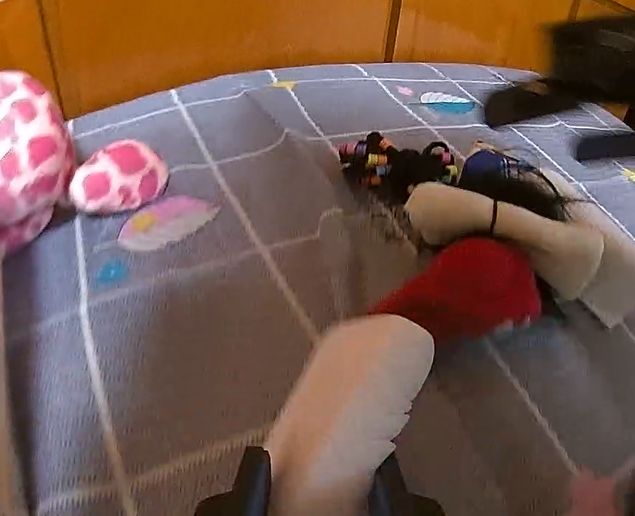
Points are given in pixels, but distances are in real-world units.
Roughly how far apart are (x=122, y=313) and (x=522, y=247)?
8.19 inches

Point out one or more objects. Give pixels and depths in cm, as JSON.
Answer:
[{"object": "red cloth", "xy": [466, 286], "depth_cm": 19.8}, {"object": "grey checked bed cover", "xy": [175, 345], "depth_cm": 20.4}, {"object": "white rolled cloth", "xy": [350, 410], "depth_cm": 11.0}]

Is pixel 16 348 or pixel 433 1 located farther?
pixel 433 1

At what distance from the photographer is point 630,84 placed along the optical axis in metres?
0.120

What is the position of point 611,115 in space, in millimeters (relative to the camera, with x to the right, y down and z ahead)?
(434, -237, 547)

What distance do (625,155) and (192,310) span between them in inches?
9.92

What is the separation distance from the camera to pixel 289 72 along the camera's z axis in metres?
0.457

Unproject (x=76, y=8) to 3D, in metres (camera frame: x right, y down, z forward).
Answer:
(-0.227, -0.256, 0.342)

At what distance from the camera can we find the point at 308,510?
0.100 m

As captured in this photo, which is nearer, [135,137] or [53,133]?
[53,133]

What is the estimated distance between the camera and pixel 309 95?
0.417m

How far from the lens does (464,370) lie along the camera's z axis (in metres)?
0.204

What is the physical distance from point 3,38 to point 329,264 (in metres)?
0.388

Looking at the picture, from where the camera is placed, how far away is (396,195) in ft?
1.010

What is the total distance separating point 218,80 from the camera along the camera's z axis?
1.430 feet

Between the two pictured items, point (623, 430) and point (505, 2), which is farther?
point (505, 2)

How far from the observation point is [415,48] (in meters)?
0.557

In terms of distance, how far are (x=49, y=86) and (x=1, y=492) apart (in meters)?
0.409
